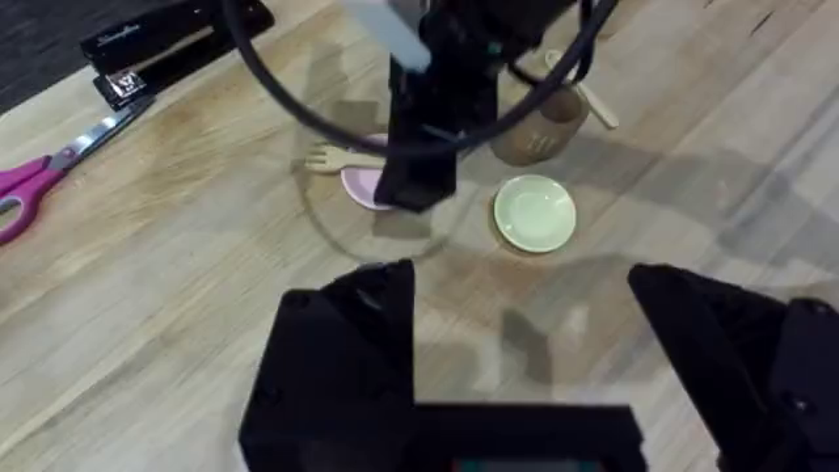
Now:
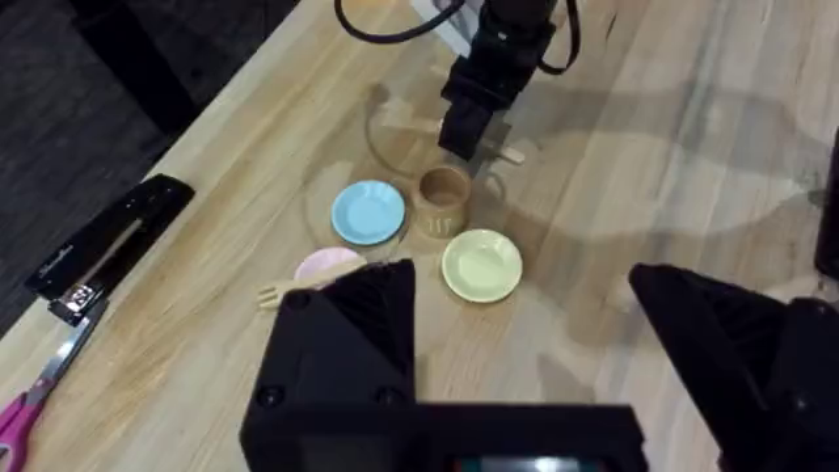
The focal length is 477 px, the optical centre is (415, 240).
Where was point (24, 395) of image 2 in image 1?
[48, 158]
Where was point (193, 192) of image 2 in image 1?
[273, 21]
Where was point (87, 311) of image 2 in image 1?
[131, 100]
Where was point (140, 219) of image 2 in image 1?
[212, 28]
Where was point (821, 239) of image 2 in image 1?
out of view
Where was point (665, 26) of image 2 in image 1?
[816, 46]
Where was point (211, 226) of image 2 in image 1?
[280, 65]
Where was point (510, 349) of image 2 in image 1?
[531, 302]
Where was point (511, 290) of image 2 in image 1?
[557, 247]
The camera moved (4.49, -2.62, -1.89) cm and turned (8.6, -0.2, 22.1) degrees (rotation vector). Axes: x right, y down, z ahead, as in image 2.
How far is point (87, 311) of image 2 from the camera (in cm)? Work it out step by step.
Same point in image 1: (131, 100)
Lens distortion: small
With the camera's turn undone = (131, 100) rotated by (-8.6, 0.2, -22.1) degrees = (120, 287)
Disparity in x = 120 - 87 = 33 px
Pixels from centre = 120 - 415 = -295 px
Depth = (focal length × move right - pixels from centre × move ahead) / disparity = (477 × 4.49 - (-295) × (-1.89)) / 33 = (2141.73 - 557.55) / 33 = 1584.18 / 33 = 48.0 cm
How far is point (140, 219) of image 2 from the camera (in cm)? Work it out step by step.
Same point in image 1: (212, 28)
Lens distortion: small
With the camera's turn undone = (212, 28) rotated by (-8.6, 0.2, -22.1) degrees = (173, 193)
Disparity in x = 173 - 140 = 33 px
Pixels from centre = 173 - 415 = -242 px
Depth = (focal length × move right - pixels from centre × move ahead) / disparity = (477 × 4.49 - (-242) × (-1.89)) / 33 = (2141.73 - 457.38) / 33 = 1684.35 / 33 = 51.0 cm
